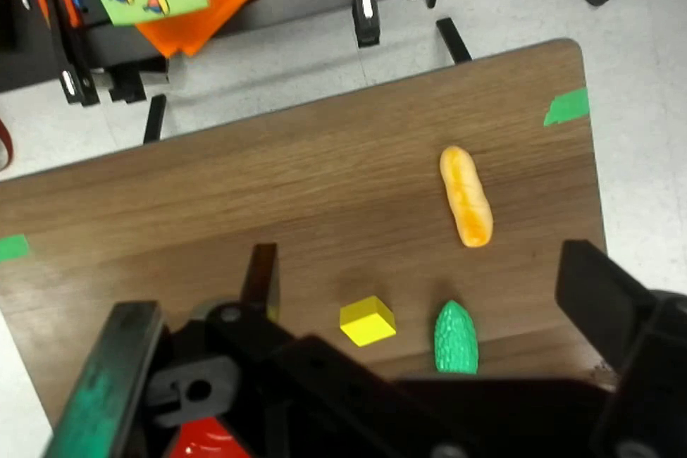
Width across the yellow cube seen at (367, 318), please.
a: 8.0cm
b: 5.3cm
b
